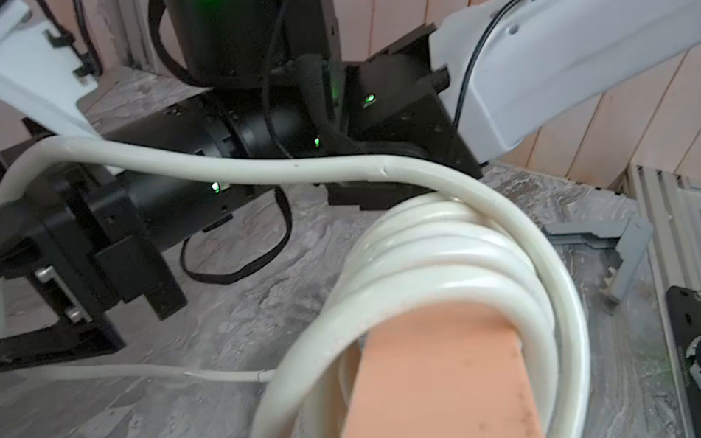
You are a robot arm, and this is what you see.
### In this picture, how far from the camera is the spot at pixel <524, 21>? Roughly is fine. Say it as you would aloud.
two hundred twenty-five millimetres

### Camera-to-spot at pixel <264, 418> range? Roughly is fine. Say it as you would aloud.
ninety-five millimetres

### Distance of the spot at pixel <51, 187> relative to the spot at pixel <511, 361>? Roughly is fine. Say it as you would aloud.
two hundred two millimetres

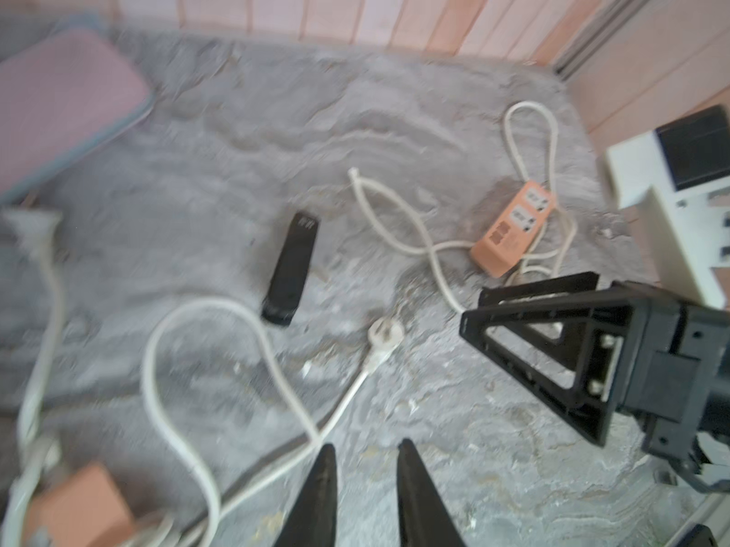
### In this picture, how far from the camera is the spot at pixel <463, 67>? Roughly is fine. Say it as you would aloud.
five hundred two millimetres

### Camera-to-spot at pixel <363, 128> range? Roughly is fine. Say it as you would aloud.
three hundred ninety-three millimetres

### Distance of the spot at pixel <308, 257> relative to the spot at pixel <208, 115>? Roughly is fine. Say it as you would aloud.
one hundred eighty-seven millimetres

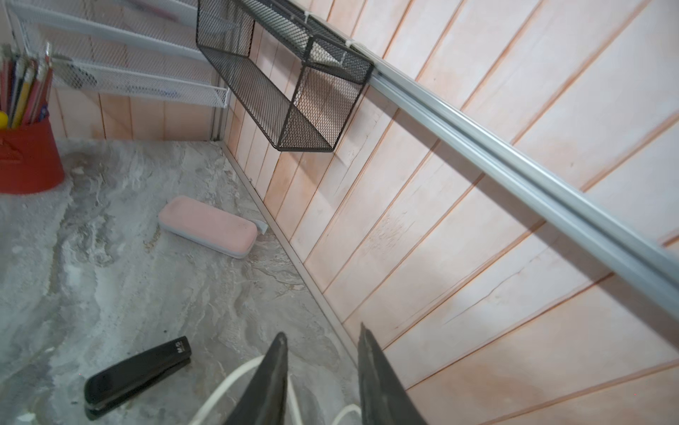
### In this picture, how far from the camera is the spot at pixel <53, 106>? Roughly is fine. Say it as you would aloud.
four hundred ninety-four millimetres

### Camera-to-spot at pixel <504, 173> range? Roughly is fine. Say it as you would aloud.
two hundred thirty-seven millimetres

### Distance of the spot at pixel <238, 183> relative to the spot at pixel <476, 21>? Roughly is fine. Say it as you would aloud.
five hundred fifty-two millimetres

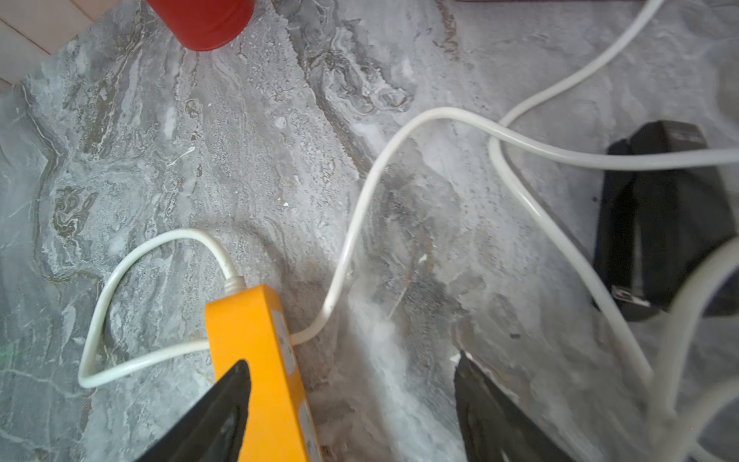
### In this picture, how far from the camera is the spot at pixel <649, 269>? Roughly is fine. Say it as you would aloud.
one hundred thirty-two millimetres

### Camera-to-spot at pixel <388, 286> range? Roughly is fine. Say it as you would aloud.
one hundred seventy-seven millimetres

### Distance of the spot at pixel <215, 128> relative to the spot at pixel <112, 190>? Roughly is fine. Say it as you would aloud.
one hundred eight millimetres

